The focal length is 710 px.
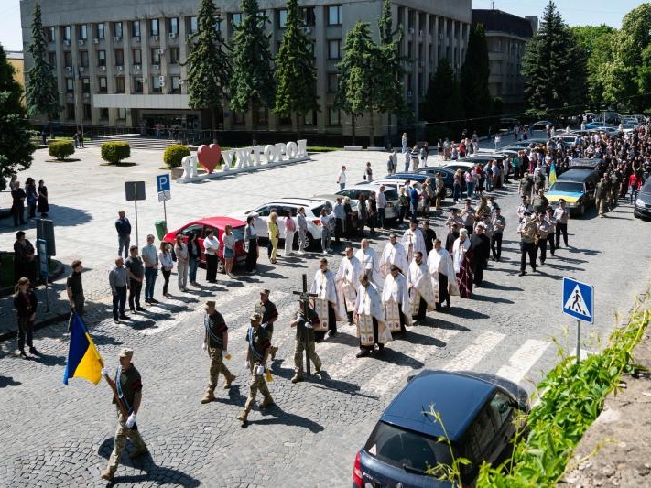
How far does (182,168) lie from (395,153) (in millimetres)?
12539

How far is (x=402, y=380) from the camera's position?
12.1m

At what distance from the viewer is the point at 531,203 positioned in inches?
1040

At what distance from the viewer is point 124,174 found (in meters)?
44.6

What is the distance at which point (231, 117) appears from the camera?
214 ft

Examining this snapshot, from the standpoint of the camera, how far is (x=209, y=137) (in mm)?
64189

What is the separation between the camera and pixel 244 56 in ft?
186

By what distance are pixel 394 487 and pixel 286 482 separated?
5.99 feet

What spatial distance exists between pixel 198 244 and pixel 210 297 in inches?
124

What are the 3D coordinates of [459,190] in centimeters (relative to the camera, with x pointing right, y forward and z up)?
(583, 3095, 232)

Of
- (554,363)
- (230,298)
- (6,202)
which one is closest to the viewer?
(554,363)

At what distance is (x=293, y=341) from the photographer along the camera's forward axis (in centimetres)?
1424

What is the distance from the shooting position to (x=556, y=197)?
2794cm

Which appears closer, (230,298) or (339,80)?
(230,298)

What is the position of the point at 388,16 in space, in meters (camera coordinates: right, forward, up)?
(4.68, 52.69, 16.82)

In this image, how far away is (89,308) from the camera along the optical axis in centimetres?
1697

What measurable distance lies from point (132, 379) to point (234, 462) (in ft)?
5.82

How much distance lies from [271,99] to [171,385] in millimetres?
48006

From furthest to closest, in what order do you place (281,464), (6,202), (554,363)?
(6,202), (554,363), (281,464)

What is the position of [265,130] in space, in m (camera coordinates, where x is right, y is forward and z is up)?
(-5.28, 62.45, 9.93)

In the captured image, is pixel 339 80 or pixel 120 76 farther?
pixel 120 76

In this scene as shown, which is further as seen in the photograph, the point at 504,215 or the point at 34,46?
the point at 34,46

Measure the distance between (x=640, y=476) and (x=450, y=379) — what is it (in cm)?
520
